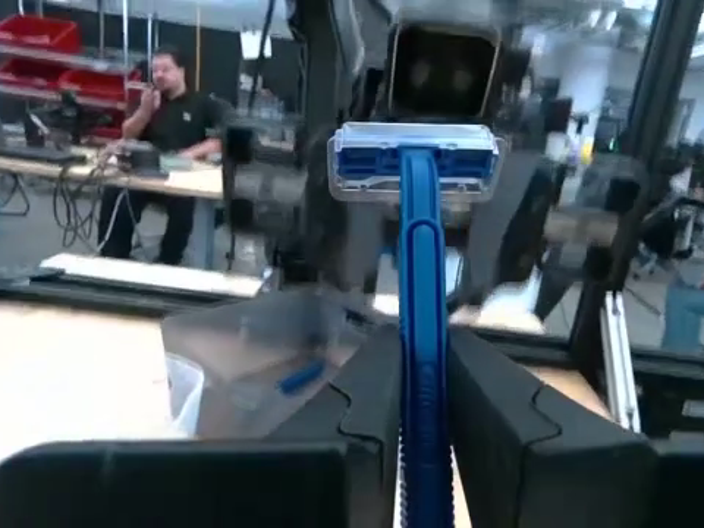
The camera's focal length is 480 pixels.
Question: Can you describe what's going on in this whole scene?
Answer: A dark gripper is holding an item up in front of the camera in what looks like a workshop or lab, with robotic equipment blurred behind it. A pale work surface with a translucent bin is below, and a person sits at a cluttered desk in the background on the left.

Question: need distance point (250, 34) to the point @ (417, 162)
Measure in centimeters. Tell me briefly.
Answer: About 489.4 cm.

Question: Along the viewing direction, how far away is the point @ (417, 162) (centimeters)? Tell me briefly.
Answer: The camera is 11.4 cm from the point @ (417, 162).

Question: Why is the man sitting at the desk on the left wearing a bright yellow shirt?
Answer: His shirt is actually black or very dark, not bright yellow.

Question: What depth does the camera see point (106, 128) at (centimeters)? Tell me briefly.
Answer: Roughly 256.8 cm.

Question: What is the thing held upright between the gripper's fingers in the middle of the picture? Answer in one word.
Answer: Razor

Question: Would you say point (250, 34) sits under 700 cm away from the camera?
Answer: Yes.

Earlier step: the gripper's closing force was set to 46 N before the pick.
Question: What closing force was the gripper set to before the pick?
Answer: The gripper's closing force was set to 46 N.

